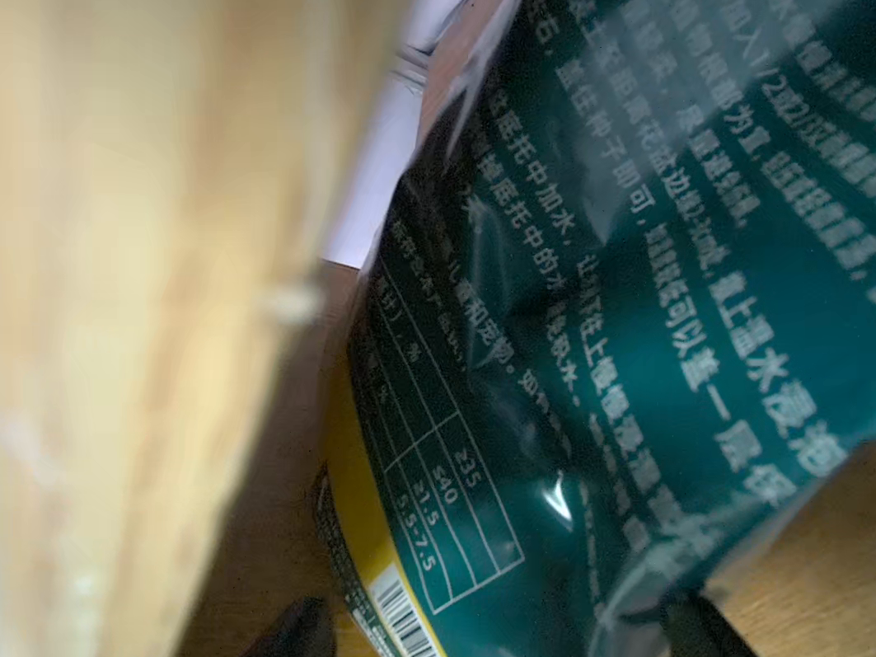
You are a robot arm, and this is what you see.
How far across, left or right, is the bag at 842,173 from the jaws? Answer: It's 0.047 meters right.
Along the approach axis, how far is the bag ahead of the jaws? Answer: About 0.012 meters along the axis.
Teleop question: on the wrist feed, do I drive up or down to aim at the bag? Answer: Up.
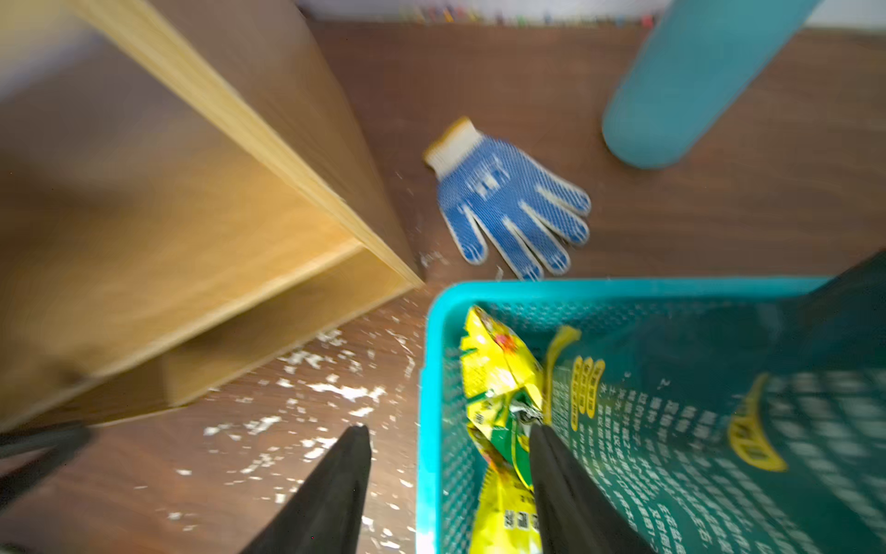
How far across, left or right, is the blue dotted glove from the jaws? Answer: It's 0.065 meters right.
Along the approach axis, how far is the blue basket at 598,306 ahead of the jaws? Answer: About 0.151 meters along the axis.
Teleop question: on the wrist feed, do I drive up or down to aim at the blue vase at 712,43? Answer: Up.
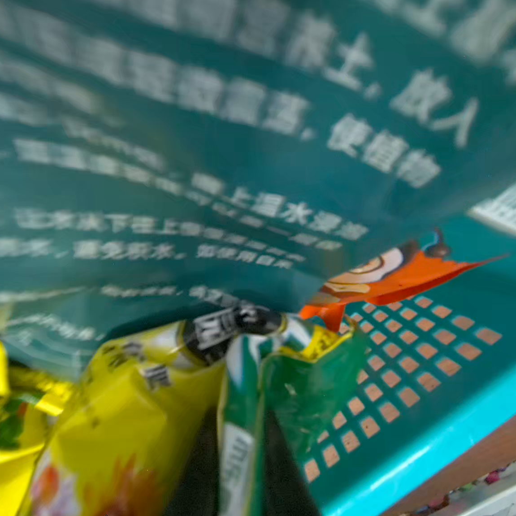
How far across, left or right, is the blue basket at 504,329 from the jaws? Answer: It's 0.114 meters right.
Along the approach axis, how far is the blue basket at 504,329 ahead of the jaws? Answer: About 0.040 meters along the axis.
